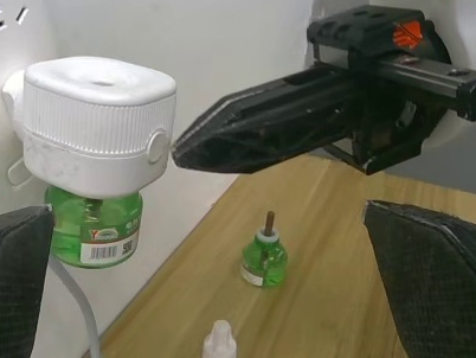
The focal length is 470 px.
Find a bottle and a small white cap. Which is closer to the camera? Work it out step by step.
Bottle: at (96, 235), depth ≈ 18.6 cm
Small white cap: at (219, 346), depth ≈ 36.0 cm
Comparison: 18.6 < 36.0
Closer to the camera: bottle
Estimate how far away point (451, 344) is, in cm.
7.3
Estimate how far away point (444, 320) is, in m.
0.07
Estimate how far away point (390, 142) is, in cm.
18.5
